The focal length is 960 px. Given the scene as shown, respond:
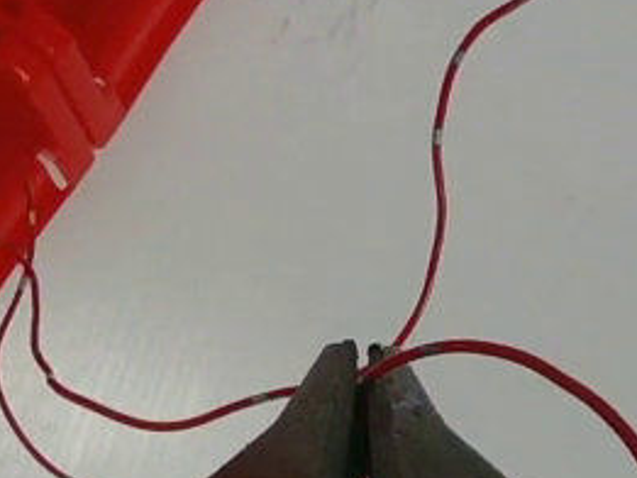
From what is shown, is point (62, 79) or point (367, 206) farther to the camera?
point (367, 206)

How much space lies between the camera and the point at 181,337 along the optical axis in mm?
378

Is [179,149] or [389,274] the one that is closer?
[179,149]

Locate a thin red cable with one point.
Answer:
[440, 145]

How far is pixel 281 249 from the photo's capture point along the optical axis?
1.317 feet

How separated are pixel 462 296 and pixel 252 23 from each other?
0.162 meters

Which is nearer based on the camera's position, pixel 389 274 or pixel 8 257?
pixel 8 257

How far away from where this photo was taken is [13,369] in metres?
0.343

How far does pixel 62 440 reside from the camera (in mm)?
354

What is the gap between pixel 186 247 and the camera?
37.8 cm

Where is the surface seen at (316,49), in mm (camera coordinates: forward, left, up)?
(407, 2, 79)

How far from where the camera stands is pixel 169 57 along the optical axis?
37.0cm

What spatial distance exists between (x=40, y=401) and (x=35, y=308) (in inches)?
1.32

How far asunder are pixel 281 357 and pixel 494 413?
5.03 inches

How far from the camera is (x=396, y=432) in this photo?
4.09 inches

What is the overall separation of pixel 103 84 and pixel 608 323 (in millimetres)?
321

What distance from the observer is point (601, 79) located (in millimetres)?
506

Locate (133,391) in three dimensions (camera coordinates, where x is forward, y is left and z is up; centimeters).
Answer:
(36.8, 7.1, -5.8)
